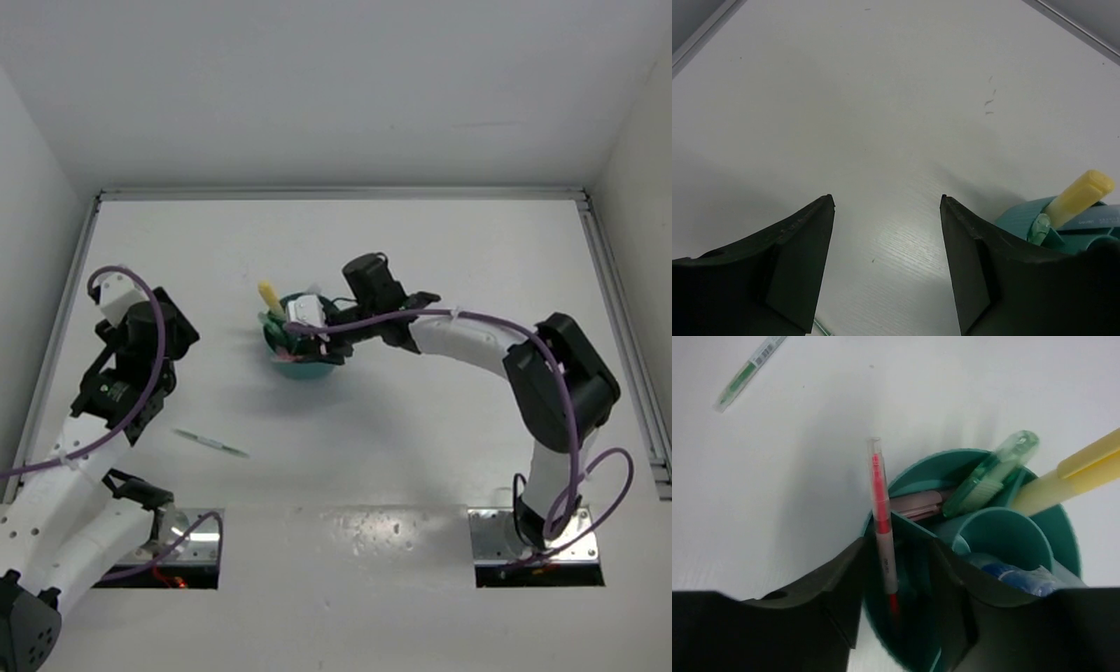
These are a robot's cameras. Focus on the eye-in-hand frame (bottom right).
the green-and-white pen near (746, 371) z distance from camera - 24.4 cm
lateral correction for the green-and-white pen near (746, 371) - left
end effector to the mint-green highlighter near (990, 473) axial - 5.3 cm
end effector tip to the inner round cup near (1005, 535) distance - 7.2 cm
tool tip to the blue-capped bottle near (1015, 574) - 6.4 cm
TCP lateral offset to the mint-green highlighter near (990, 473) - right: 6.2 cm
